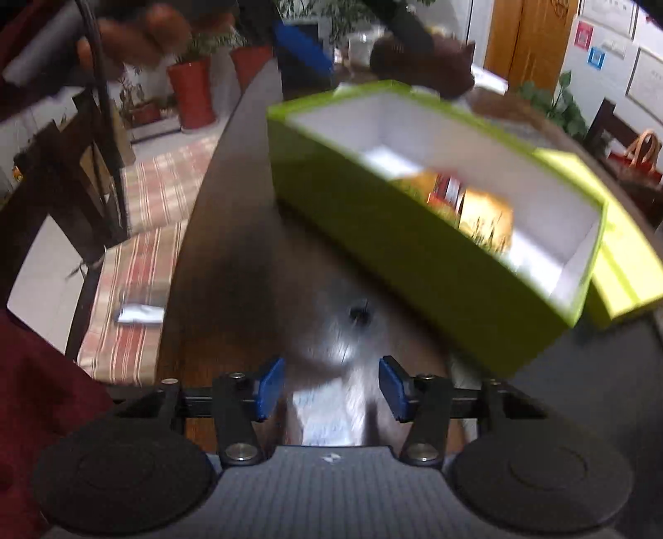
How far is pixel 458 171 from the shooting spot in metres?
0.32

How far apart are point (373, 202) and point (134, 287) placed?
60.7 cm

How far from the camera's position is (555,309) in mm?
127

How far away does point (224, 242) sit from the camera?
27.7cm

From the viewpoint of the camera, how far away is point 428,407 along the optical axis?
0.07m

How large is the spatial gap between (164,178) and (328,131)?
75.6 centimetres

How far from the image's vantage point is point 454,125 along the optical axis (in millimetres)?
285

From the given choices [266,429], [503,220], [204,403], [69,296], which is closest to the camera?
[204,403]

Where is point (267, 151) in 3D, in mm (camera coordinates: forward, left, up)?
(375, 84, 180)

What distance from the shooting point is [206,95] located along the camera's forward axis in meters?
1.78

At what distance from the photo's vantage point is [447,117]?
0.932 ft

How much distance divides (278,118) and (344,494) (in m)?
0.26

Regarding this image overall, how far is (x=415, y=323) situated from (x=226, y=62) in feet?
7.49

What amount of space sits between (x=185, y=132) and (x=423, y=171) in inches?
89.73

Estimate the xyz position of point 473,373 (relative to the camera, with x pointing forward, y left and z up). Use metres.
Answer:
(0.204, -0.106, -0.065)

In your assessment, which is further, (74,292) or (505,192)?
(74,292)

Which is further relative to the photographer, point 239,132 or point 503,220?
point 239,132

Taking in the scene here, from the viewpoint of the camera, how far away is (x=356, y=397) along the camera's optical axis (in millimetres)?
194

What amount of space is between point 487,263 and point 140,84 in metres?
2.62

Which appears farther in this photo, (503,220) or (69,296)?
(69,296)

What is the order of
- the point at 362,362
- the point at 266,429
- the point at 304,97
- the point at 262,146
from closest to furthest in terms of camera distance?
the point at 266,429, the point at 362,362, the point at 262,146, the point at 304,97

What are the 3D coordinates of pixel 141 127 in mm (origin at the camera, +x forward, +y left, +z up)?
(1897, 1526, 1281)

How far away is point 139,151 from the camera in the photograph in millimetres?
1831
